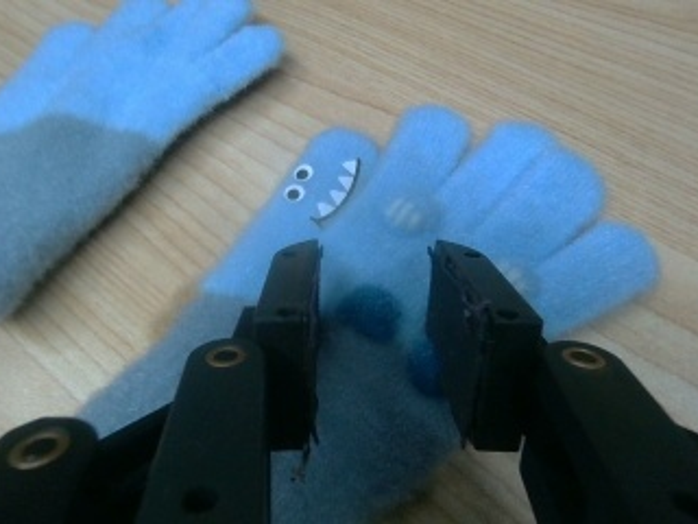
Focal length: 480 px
### Which of the two, the spot at (365, 64) or the blue monster-face glove at (435, 219), is further from the camera?
the spot at (365, 64)

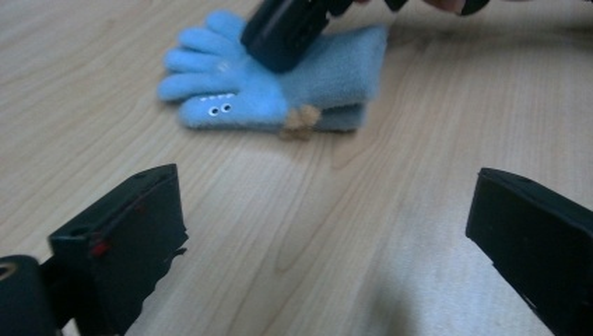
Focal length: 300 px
### Which of the two, the spot at (411, 42) or the blue gloves at (270, 80), is further from the camera?
the spot at (411, 42)

